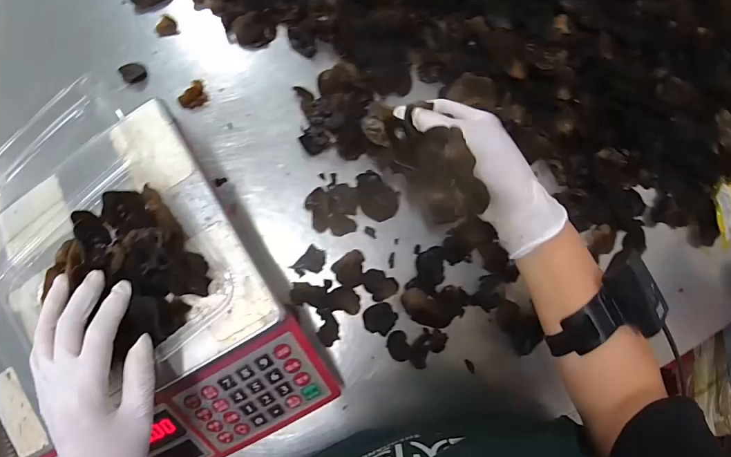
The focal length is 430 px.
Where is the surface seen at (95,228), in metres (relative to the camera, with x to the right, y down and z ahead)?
(-0.194, -0.002, 0.263)

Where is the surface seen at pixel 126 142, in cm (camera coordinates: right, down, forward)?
(-19.4, -7.4, 30.6)

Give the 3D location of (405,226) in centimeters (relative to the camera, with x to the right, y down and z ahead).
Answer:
(4.1, -0.2, 43.5)

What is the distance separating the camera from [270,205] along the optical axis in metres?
0.425

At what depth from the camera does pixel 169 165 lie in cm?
31.2

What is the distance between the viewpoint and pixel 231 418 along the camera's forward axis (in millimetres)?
332

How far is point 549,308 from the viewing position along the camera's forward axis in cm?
33.1

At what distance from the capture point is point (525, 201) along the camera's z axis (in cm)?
32.0

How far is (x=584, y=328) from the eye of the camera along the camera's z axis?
0.307 meters

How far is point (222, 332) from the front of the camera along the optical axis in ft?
0.968

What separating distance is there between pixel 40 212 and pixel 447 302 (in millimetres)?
385

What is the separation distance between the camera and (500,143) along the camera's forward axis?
1.078ft

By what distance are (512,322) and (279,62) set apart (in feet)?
1.255

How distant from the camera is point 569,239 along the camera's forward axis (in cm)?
32.0

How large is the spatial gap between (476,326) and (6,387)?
466 millimetres
